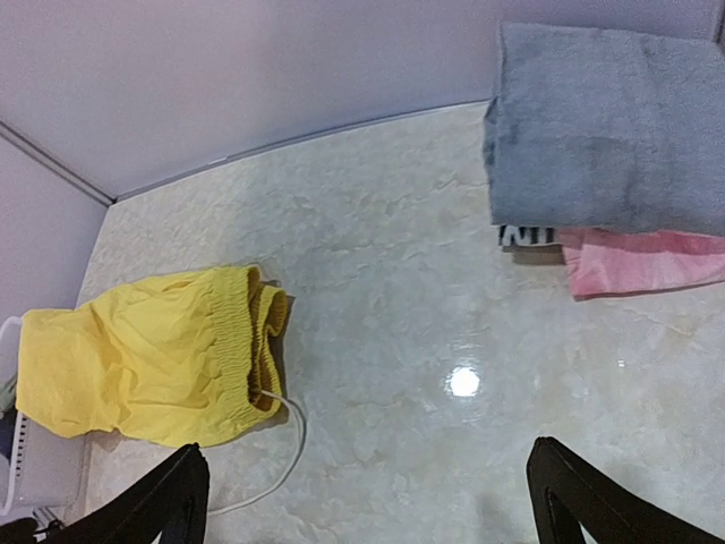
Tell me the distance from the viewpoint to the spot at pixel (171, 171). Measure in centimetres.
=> Its depth is about 68.7 cm.
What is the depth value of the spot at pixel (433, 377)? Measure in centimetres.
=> About 34.4 cm.
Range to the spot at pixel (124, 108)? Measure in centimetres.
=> Looks like 52.0 cm.
